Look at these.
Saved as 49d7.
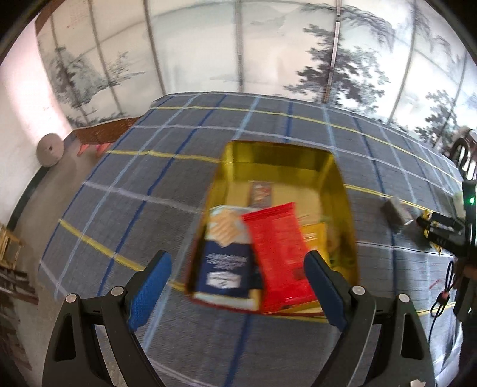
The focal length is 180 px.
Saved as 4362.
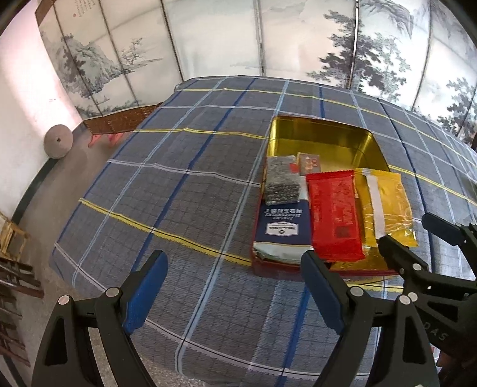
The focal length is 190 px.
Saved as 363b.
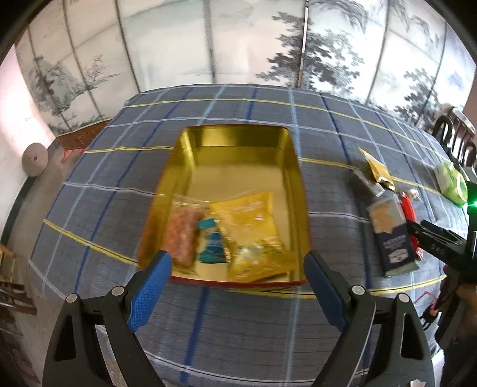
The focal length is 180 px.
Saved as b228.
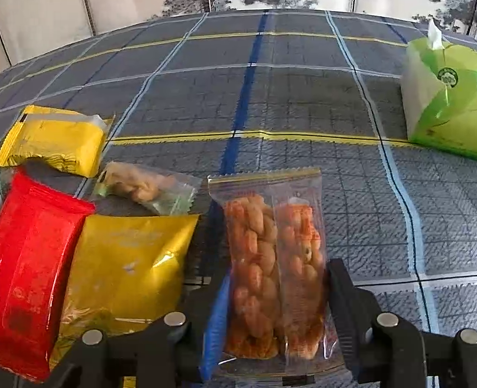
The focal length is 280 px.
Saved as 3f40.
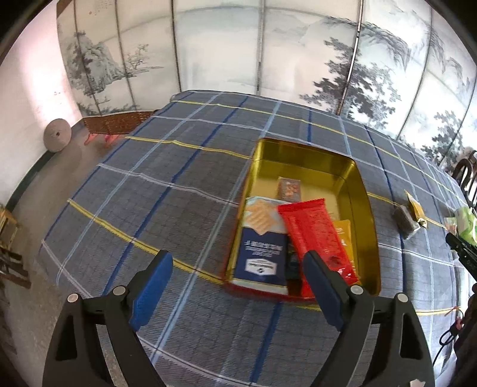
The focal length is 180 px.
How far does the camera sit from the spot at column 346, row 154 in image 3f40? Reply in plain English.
From where the picture was taken, the spot at column 346, row 154 in image 3f40 is about 14.2 inches away.
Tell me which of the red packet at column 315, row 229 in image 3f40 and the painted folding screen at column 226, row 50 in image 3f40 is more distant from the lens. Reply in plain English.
In terms of distance to the camera, between the red packet at column 315, row 229 in image 3f40 and the painted folding screen at column 226, row 50 in image 3f40 the larger belongs to the painted folding screen.
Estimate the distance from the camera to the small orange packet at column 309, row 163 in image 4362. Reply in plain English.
In camera coordinates, the small orange packet at column 309, row 163 in image 4362 has a depth of 9.9 inches.
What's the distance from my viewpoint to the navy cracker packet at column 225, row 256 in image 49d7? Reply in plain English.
In camera coordinates, the navy cracker packet at column 225, row 256 in image 49d7 has a depth of 7.2 inches.
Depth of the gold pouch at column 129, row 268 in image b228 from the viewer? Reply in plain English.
The camera sees the gold pouch at column 129, row 268 in image b228 at a depth of 4.6 inches.
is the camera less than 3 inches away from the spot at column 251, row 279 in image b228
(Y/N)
N
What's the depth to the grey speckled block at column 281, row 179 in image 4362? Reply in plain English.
Measured from the camera, the grey speckled block at column 281, row 179 in image 4362 is 7.4 inches away.
